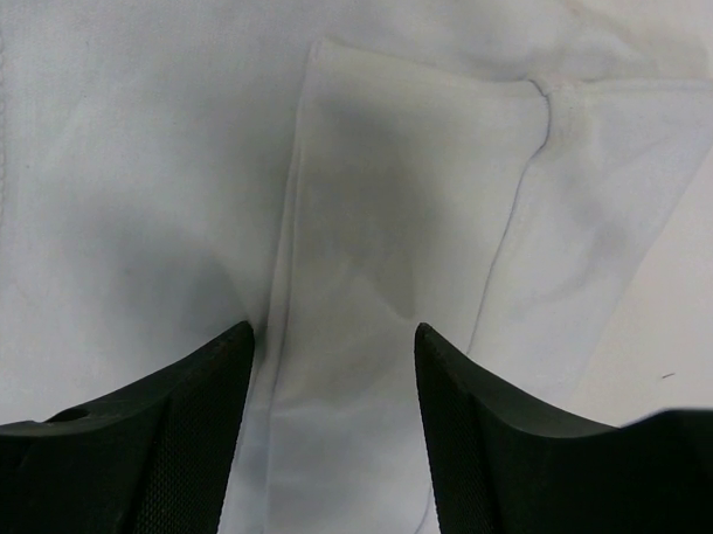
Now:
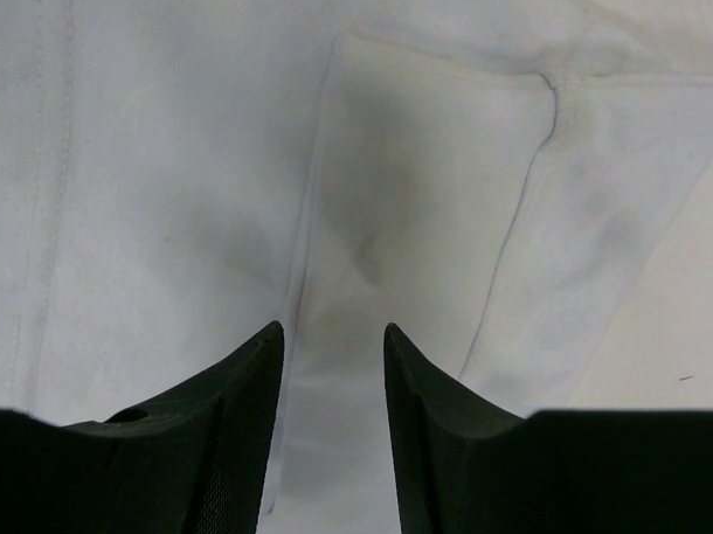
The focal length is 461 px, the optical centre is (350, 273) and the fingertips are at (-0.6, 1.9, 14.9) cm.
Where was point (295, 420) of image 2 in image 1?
[280, 453]
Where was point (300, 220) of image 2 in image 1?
[279, 242]
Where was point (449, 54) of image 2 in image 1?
[434, 60]
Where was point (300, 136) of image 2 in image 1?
[275, 152]
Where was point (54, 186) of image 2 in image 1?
out of view
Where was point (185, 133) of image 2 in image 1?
[141, 155]
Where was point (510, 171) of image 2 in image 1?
[500, 183]
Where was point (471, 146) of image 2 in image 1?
[460, 158]
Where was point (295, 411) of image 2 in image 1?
[279, 444]
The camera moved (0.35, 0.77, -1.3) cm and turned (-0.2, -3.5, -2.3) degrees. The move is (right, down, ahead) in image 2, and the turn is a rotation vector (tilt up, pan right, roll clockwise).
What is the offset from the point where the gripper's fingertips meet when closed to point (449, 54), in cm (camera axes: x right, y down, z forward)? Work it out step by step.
In image 1: (434, 60)
Lens distortion: small
With the camera's turn undone = (434, 60) rotated by (0.2, 3.5, 2.3) degrees = (472, 59)
Parallax in x = 472 - 449 = 23 px
Pixels from centre = 472 - 350 = 122 px
Depth = (focal length × move right - pixels from centre × move ahead) / parallax = (461 × 0.35 - 122 × (-1.3)) / 23 = (161.35 - (-158.6)) / 23 = 319.95 / 23 = 13.9 cm
Right of the camera = (x - centre x) × depth / focal length = (449 - 350) × 13.9 / 461 = 3.0 cm
Down from the camera = (y - centre y) × depth / focal length = (54 - 273) × 13.9 / 461 = -6.6 cm
From the fingertips = (right, down, depth) - fingertips = (3.0, -6.6, 13.9) - (-0.6, 1.9, 14.9) = (3.6, -8.5, -1.0) cm
Between the fingers? no
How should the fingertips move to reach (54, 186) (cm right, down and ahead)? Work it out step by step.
In image 1: out of view, so can't triangulate
Depth by eye ≈ 13.2 cm
Right of the camera = (x - centre x) × depth / focal length = (54 - 350) × 13.2 / 461 = -8.5 cm
Down from the camera = (y - centre y) × depth / focal length = (186 - 273) × 13.2 / 461 = -2.5 cm
From the fingertips = (right, down, depth) - fingertips = (-8.5, -2.5, 13.2) - (-0.6, 1.9, 14.9) = (-7.9, -4.4, -1.7) cm
Between the fingers? no
